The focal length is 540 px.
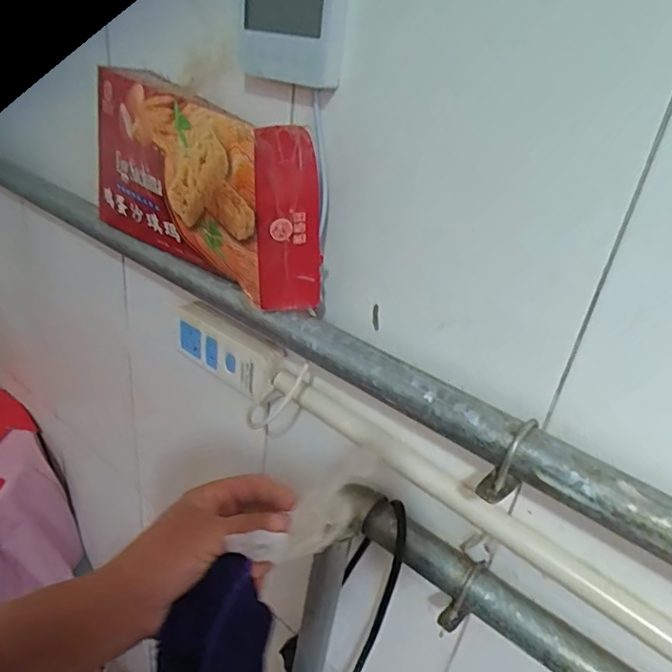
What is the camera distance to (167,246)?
0.473 m

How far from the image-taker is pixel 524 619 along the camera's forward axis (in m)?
0.378

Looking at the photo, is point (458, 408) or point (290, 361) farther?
point (290, 361)

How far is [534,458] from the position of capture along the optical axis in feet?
1.027

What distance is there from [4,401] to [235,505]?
2.972 feet

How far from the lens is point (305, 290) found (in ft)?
1.356

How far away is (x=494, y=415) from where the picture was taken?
0.334 meters

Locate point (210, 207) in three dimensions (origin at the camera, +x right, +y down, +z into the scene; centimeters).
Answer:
(-9.4, -9.6, 40.2)

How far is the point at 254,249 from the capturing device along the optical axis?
1.281ft

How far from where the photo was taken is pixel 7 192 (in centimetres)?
75.0

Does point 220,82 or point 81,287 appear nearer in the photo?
point 220,82

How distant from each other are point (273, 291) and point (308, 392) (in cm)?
11.1

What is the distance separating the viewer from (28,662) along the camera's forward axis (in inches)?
11.72

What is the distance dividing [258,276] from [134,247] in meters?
0.171

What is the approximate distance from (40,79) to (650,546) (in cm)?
50.6

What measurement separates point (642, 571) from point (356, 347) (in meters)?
0.245

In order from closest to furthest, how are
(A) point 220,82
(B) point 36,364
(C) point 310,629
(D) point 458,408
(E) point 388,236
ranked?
(D) point 458,408
(A) point 220,82
(C) point 310,629
(E) point 388,236
(B) point 36,364

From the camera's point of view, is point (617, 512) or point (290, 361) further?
point (290, 361)

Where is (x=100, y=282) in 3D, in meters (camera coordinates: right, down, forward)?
(-0.356, -0.082, 0.816)

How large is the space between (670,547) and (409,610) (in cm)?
32.9

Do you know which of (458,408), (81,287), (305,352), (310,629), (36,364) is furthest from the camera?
(36,364)

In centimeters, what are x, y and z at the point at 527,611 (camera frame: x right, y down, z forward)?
(13.5, 19.5, 38.1)

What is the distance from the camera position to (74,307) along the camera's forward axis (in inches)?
34.51
